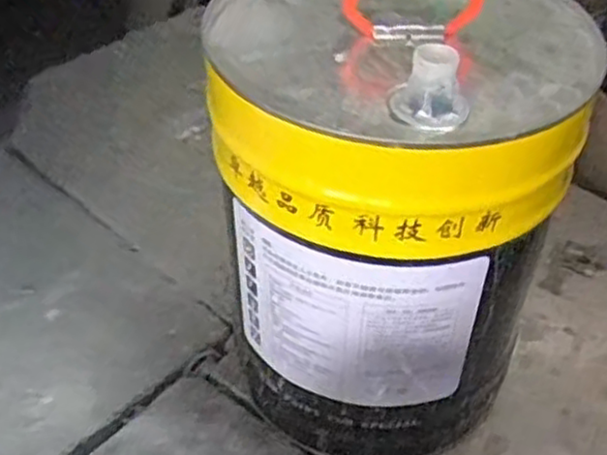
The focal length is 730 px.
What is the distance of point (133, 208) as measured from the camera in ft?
2.76

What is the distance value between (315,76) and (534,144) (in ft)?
0.46

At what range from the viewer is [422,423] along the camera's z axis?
0.59 m

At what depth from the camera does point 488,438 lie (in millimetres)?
626

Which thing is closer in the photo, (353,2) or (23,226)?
(353,2)

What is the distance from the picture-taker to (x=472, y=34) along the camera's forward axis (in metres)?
0.50

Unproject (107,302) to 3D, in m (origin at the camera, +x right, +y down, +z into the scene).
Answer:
(-0.194, 0.075, 0.741)

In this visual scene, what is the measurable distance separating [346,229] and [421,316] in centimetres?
9.1

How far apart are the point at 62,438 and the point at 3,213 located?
31.5 centimetres

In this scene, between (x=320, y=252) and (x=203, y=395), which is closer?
(x=320, y=252)

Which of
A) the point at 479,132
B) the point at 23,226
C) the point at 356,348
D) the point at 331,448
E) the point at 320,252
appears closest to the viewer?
the point at 479,132

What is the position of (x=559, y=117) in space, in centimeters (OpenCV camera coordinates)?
(14.8, -6.4, 41.5)

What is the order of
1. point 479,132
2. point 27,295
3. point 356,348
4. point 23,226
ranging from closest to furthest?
point 479,132 → point 356,348 → point 27,295 → point 23,226

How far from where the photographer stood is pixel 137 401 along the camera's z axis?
0.67 meters

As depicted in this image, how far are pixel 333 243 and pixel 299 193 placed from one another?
1.57 inches

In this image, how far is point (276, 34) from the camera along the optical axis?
488 mm

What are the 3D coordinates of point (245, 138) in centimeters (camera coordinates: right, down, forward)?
(-3.4, -5.3, 44.5)

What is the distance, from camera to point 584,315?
72.8cm

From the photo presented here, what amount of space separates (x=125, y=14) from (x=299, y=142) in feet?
2.82

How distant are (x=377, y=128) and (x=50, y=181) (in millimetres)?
579

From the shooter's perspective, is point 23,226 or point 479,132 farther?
point 23,226

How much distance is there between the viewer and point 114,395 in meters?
0.67

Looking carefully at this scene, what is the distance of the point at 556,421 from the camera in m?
0.64
